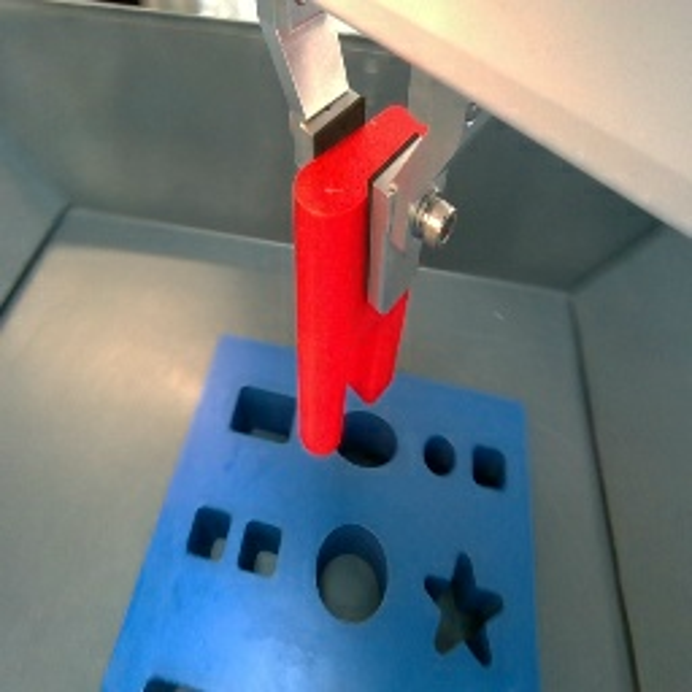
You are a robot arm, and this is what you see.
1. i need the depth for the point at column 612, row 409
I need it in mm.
Its depth is about 336 mm.
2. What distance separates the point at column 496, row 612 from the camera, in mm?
Estimated at 249 mm.
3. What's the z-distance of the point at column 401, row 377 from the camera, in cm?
31 cm from the camera.
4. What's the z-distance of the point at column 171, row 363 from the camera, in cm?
Looks like 37 cm.
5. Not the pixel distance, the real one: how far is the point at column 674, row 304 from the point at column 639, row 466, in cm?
About 10 cm, straight-line.
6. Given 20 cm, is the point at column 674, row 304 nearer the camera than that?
No.
